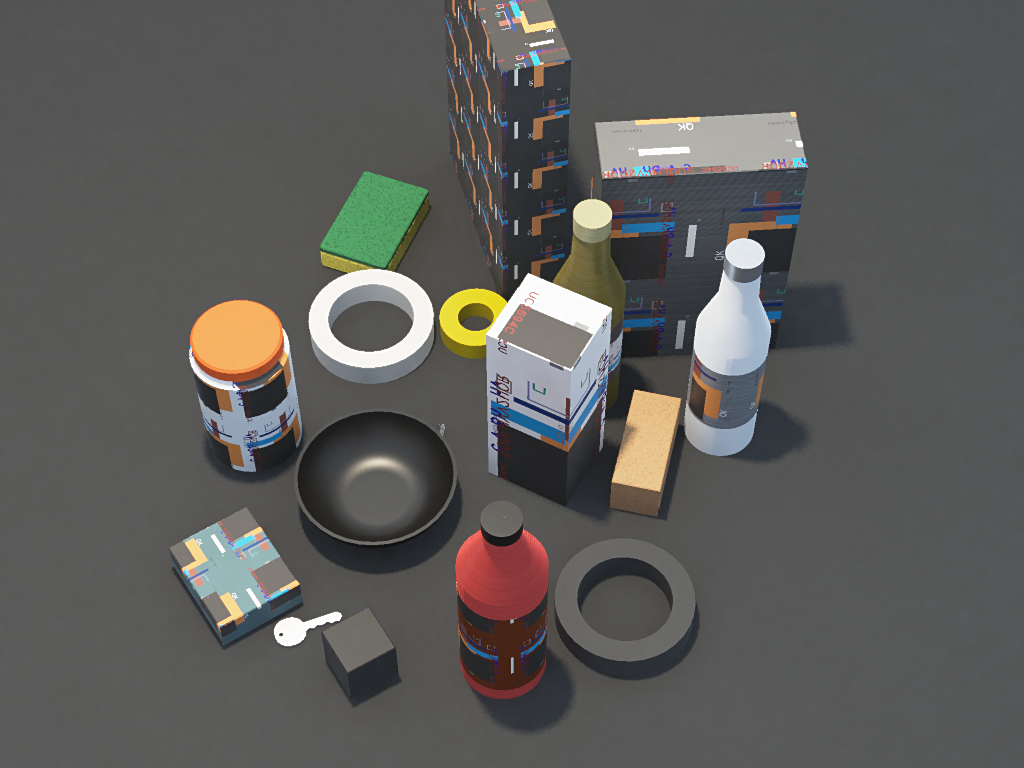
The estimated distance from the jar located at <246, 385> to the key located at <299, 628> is 20 cm.
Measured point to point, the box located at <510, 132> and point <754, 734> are 51 cm apart.
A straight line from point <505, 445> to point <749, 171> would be 30 cm long.
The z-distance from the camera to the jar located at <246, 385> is 151 cm.
